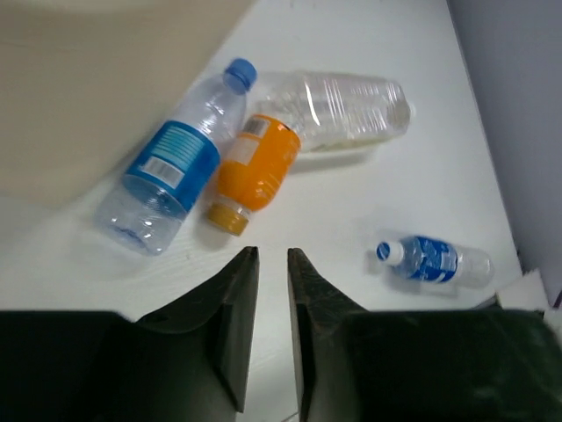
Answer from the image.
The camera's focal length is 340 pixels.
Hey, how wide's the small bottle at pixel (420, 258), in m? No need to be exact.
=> Maybe 0.06 m.
